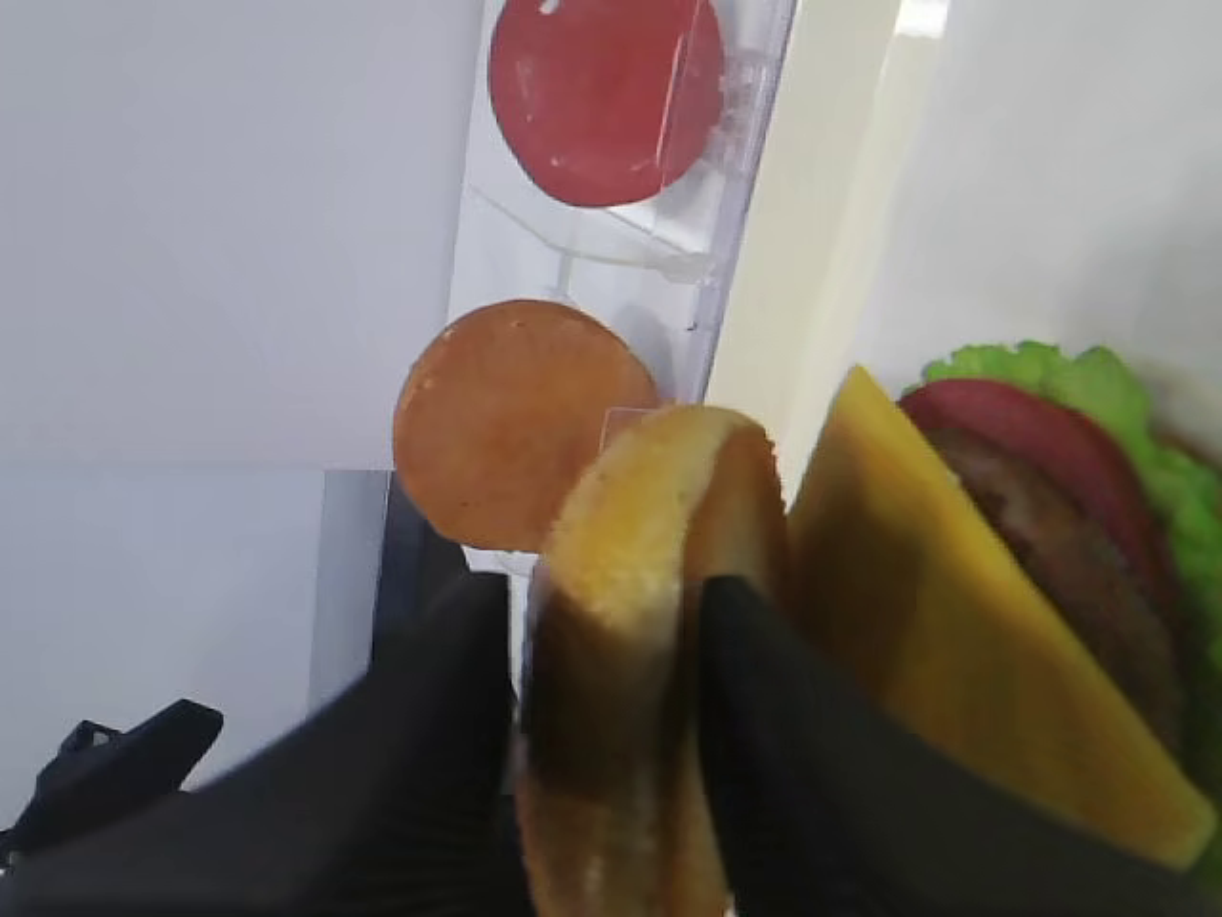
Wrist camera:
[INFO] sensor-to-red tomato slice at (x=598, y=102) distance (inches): 11.8
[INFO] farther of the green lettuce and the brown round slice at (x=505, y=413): brown round slice
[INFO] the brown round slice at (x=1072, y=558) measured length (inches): 1.9
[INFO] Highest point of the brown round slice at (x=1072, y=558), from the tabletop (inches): 1.6
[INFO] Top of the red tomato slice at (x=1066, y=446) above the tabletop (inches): 1.3
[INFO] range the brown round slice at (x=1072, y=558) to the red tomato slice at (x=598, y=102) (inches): 8.6
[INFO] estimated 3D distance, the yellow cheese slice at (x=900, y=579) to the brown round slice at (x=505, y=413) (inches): 7.6
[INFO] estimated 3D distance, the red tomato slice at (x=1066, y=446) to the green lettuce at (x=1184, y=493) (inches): 0.7
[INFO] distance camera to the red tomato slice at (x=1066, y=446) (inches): 5.6
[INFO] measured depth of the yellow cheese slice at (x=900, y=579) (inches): 6.0
